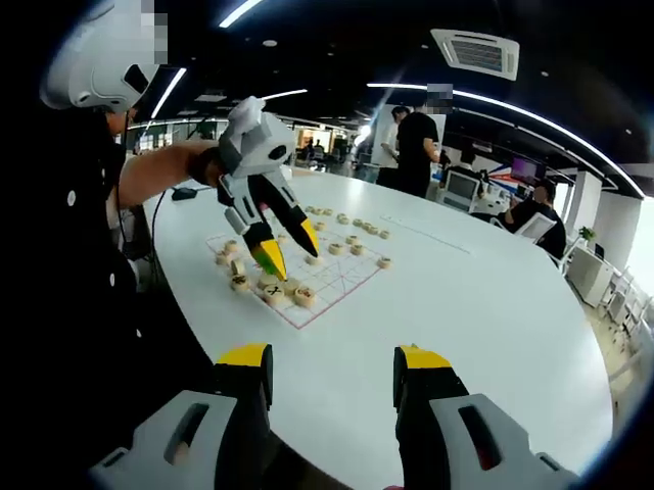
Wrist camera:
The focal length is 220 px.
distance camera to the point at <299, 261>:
360mm
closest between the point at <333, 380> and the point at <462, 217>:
the point at <333, 380>
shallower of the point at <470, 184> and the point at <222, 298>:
the point at <222, 298>
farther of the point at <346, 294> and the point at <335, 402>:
the point at <346, 294>
